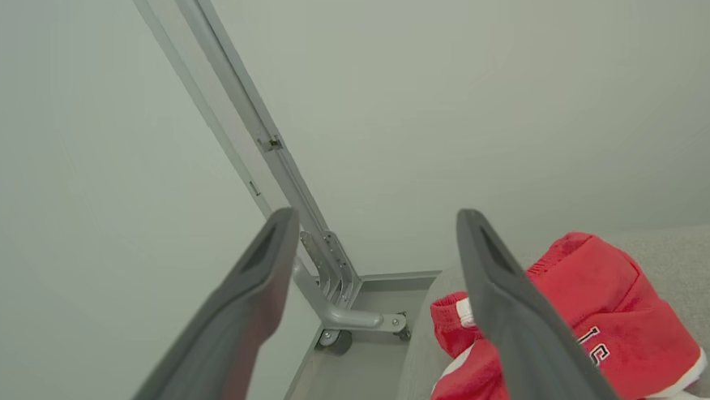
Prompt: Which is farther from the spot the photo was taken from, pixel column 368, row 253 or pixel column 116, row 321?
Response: The more distant is pixel column 368, row 253.

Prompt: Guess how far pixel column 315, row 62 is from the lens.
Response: 64.4 cm, roughly.

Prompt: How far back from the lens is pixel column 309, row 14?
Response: I'd estimate 60.4 cm.

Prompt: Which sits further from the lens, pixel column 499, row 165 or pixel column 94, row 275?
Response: Pixel column 499, row 165 is further away.

